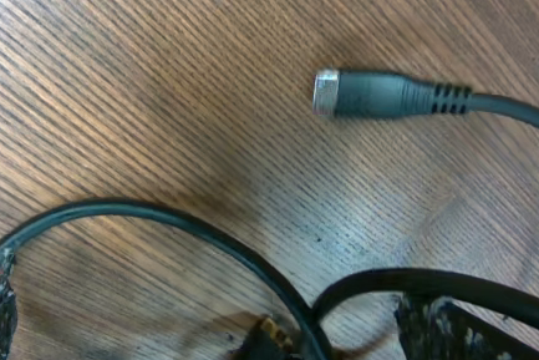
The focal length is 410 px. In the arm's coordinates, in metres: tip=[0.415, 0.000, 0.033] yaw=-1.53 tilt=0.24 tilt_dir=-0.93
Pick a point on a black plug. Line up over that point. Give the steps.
Black plug: pixel (355, 92)
Going straight down, the gripper lands at: (185, 220)
Offset right in the picture ≈ 0.057 m
Offset up in the picture ≈ 0.042 m
Picture right, in the arm's axes = (cos(yaw), sin(yaw)) = (cos(-1.53), sin(-1.53)) = (0.041, -0.999)
Picture up, in the arm's axes = (-sin(yaw), cos(yaw)) = (0.999, 0.041)
Move = offset right · picture right + offset up · picture up = 0.057 · (0.041, -0.999) + 0.042 · (0.999, 0.041) = (0.044, -0.055) m
Target = tip + move = (0.415, 0.000) + (0.044, -0.055) = (0.459, -0.055) m
Length of the move = √(0.044² + (-0.055)²) = 0.070 m
Lined up before moving (within 0.02 m)? 0.070 ≥ 0.02, so no
